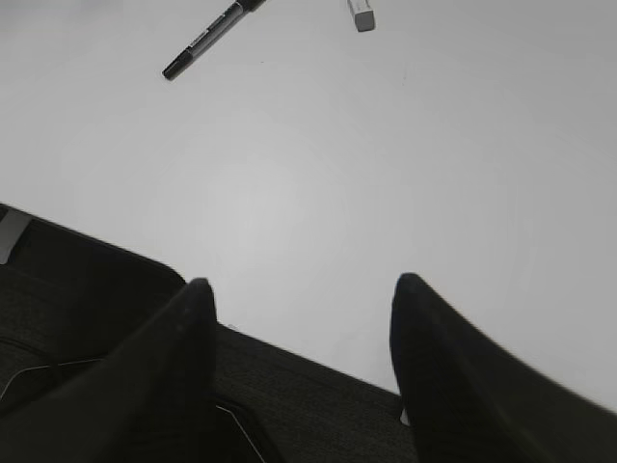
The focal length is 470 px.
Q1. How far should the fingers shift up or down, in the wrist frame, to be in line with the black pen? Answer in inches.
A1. up: 0.9 in

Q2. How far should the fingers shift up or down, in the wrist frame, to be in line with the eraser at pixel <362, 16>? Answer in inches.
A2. up: 2.3 in

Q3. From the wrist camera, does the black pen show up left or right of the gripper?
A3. left

